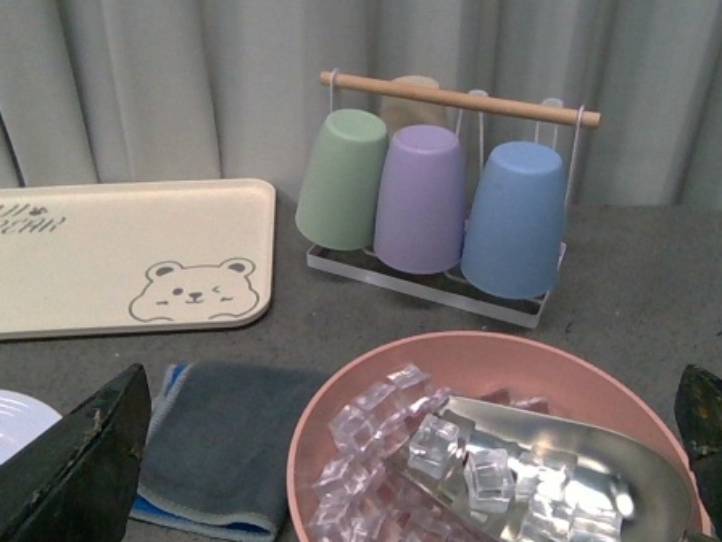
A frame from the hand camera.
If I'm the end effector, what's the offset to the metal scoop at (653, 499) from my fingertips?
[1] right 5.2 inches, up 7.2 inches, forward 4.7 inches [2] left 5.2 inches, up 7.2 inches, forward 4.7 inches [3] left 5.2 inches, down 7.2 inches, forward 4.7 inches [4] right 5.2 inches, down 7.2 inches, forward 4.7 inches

[4]

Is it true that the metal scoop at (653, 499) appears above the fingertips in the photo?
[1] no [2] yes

[1]

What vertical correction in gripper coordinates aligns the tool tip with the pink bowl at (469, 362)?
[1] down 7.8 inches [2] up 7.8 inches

[1]

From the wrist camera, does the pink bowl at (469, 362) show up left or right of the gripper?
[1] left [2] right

[2]

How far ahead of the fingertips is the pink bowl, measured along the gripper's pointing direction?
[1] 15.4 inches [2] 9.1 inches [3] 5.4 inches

[2]

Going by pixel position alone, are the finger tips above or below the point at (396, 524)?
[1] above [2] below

[1]

